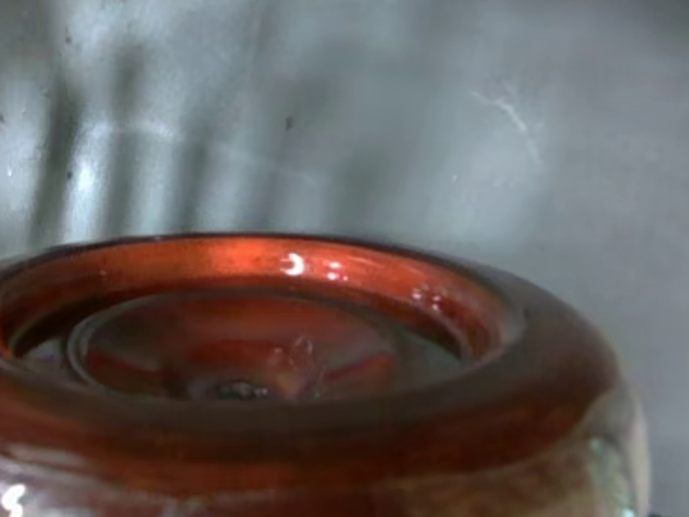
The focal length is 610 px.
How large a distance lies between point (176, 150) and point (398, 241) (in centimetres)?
3.6

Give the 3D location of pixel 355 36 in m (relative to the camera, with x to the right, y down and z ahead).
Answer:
(0.001, -0.030, 0.084)

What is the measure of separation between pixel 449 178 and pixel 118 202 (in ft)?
0.161

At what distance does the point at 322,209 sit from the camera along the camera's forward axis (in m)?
0.091

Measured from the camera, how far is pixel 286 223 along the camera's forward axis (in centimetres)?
9.1

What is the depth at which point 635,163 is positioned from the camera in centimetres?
8.9

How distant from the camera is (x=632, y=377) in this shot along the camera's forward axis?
96 mm

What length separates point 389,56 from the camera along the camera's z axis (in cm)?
8.5

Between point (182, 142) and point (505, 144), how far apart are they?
4.6 cm

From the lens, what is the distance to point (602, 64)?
0.086m

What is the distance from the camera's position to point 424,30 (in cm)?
8.5

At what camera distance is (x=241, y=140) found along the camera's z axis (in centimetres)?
8.8

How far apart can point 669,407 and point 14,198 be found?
0.104m

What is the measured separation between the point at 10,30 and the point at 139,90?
0.062 feet

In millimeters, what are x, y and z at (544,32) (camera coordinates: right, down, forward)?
(25, -29, 85)

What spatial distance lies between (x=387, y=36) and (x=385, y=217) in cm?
2.5

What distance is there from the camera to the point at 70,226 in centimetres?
8.9

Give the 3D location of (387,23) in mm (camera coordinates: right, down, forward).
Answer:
(5, -31, 84)
